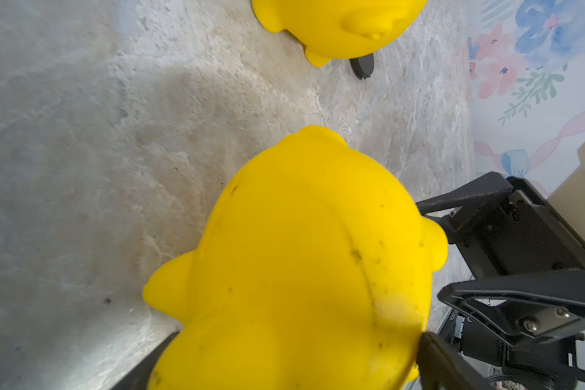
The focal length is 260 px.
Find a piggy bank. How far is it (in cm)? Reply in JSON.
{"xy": [346, 5], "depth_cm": 13.2}
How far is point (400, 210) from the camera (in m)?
0.087
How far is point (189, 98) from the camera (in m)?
0.134
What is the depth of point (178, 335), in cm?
6.6
